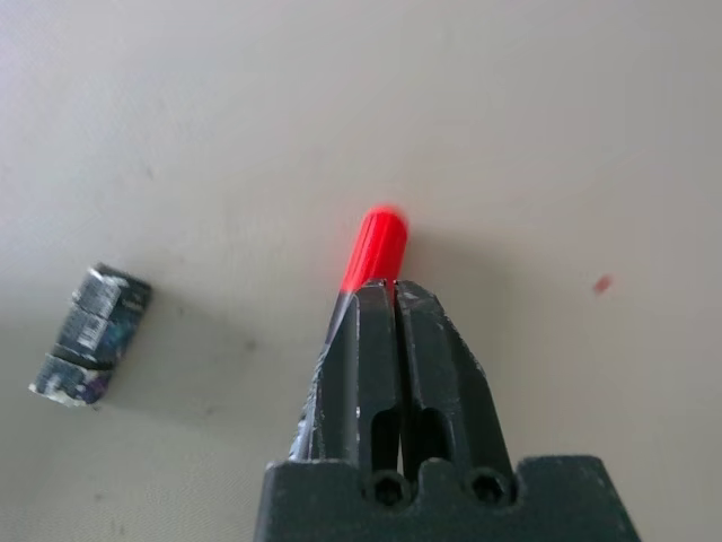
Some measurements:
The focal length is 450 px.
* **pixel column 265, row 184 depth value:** 17 cm.
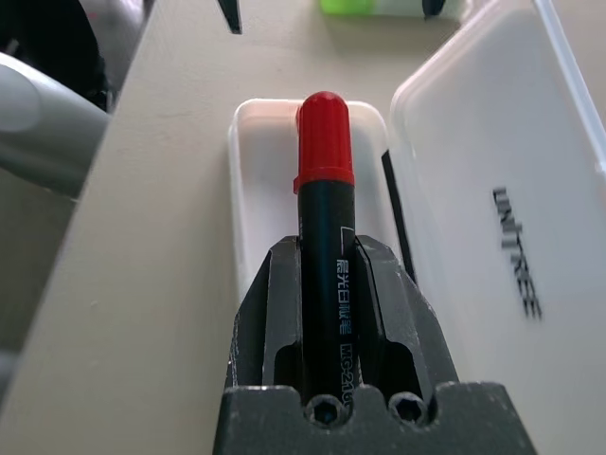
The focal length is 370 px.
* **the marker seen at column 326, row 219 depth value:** 11 cm.
